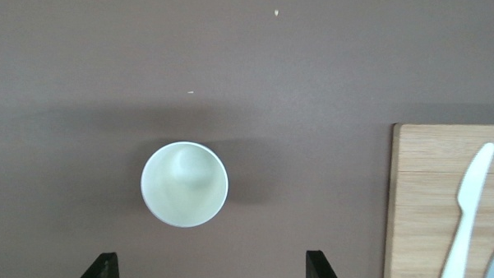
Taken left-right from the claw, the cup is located 1.6 inches left.
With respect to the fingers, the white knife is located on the right.
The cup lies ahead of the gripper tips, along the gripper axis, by 7.3 inches.
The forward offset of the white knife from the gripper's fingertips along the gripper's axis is 6.8 inches.
